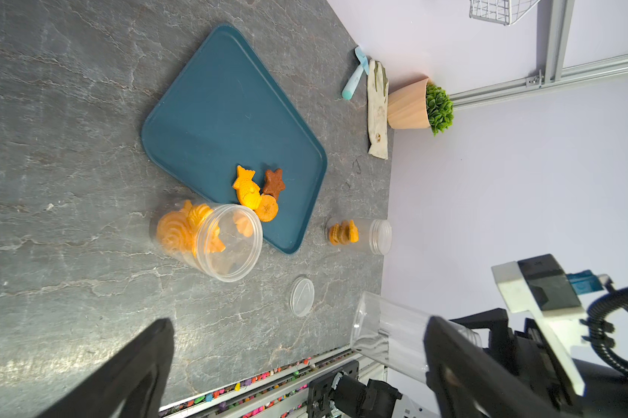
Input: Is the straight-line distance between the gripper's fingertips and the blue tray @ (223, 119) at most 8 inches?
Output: nope
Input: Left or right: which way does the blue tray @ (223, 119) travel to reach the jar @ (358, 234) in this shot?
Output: right
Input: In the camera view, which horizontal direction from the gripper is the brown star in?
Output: left
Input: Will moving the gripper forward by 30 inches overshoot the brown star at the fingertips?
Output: yep
